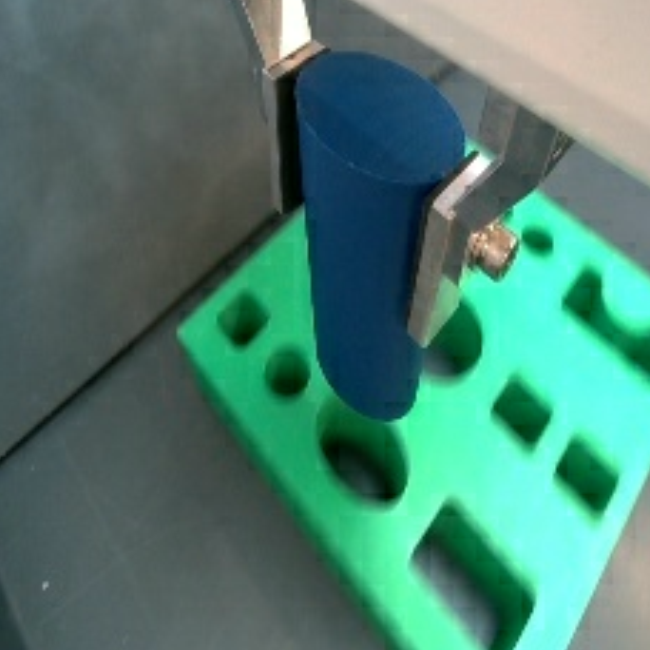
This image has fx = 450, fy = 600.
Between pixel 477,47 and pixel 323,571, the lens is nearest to pixel 477,47.
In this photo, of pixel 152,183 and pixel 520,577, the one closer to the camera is pixel 520,577.
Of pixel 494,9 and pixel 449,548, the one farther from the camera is pixel 449,548.
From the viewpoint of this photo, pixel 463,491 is 22.4 centimeters away.
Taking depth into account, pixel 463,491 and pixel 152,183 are 25.3 centimeters apart.
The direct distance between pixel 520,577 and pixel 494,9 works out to 20.1 centimeters.
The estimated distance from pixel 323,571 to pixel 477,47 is 23.2 centimeters.
